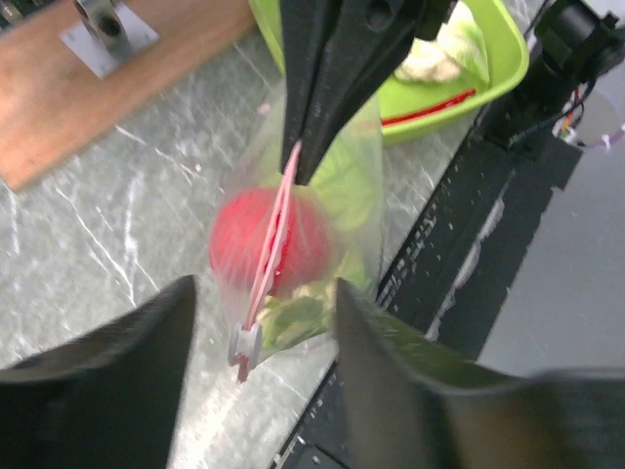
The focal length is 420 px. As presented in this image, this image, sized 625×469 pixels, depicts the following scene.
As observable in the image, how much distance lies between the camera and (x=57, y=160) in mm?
495

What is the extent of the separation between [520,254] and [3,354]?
0.57 metres

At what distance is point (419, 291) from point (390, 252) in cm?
5.3

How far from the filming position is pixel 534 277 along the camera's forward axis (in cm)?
48.0

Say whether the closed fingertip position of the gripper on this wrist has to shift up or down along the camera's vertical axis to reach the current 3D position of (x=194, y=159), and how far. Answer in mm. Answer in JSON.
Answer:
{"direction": "up", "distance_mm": 111}

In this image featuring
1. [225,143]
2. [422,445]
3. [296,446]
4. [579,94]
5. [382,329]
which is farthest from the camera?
[579,94]

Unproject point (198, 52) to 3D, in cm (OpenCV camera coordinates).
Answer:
(-15.4, -24.7, 56.1)

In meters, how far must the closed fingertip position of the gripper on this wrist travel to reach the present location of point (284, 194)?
0.05

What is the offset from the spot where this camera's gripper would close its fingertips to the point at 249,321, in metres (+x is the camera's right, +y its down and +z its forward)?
(-0.008, 0.016, 0.014)

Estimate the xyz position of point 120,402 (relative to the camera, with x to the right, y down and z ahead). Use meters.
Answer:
(-0.036, 0.032, 0.077)

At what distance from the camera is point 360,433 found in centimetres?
10.2

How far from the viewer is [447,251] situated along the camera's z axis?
1.593 ft

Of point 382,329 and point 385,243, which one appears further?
point 385,243

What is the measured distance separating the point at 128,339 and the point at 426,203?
46.2 centimetres

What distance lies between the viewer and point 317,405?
42.3cm

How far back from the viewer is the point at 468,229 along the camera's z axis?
1.628ft

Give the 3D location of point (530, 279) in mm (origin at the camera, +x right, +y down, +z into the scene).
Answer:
(239, 50, 478)

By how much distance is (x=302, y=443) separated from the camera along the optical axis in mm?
410

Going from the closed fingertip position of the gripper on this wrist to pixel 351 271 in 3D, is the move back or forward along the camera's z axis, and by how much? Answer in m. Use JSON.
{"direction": "forward", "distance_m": 0.095}

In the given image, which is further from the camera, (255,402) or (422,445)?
(255,402)

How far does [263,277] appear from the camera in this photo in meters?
0.17

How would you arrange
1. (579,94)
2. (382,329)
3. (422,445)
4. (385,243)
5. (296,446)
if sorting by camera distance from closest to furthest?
(422,445), (382,329), (296,446), (385,243), (579,94)

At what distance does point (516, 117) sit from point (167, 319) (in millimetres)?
544

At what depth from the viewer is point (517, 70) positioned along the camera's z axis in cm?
48.7

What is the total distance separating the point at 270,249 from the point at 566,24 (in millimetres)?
436

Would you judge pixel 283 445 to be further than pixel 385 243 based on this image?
No

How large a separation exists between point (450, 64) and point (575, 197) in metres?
0.21
